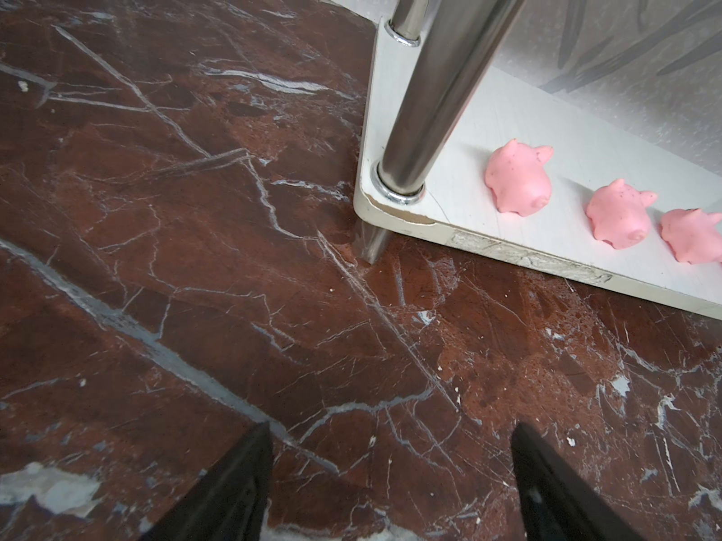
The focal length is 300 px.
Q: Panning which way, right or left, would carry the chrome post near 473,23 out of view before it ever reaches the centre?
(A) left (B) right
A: A
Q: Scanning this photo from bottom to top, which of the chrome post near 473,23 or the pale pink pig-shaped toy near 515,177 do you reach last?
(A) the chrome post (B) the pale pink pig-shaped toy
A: A
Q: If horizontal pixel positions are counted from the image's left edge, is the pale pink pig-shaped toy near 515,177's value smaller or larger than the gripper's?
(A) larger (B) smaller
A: A
